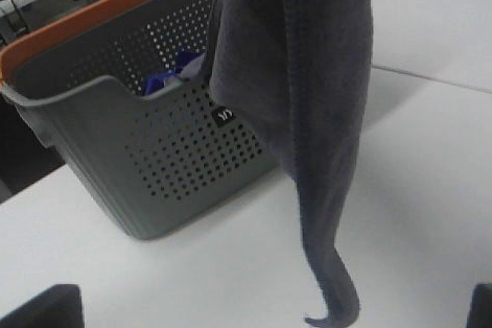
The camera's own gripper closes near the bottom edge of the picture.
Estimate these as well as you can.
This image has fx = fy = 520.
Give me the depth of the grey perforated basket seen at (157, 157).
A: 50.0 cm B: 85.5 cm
A: 50.0 cm
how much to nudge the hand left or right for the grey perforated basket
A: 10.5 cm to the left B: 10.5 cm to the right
A: 10.5 cm to the left
